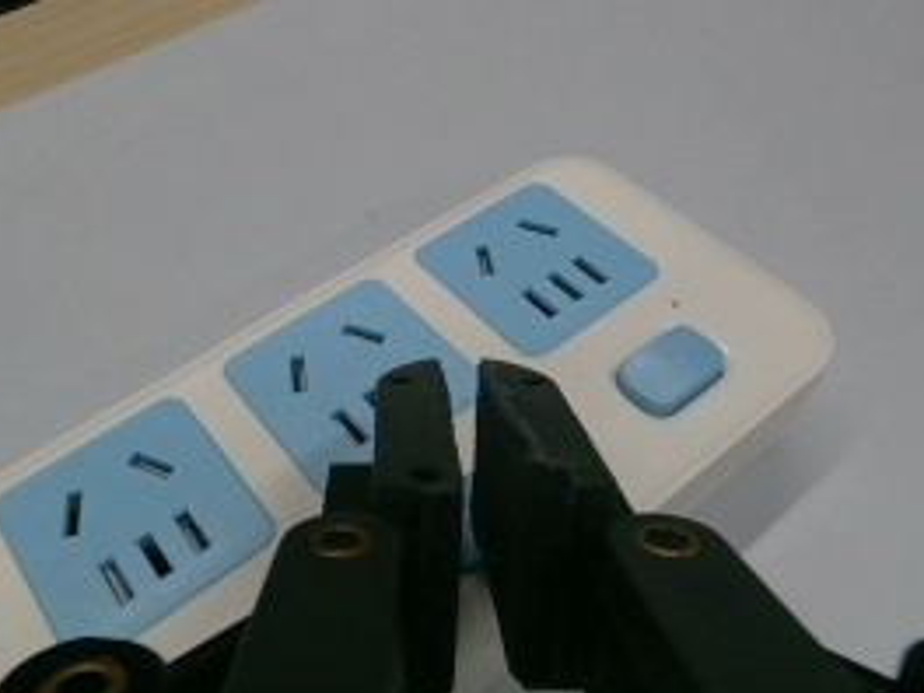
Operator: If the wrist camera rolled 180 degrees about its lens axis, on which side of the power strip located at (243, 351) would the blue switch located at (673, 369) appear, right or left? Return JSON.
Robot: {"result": "left"}
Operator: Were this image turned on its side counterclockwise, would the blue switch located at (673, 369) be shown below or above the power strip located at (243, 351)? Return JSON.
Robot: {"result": "above"}
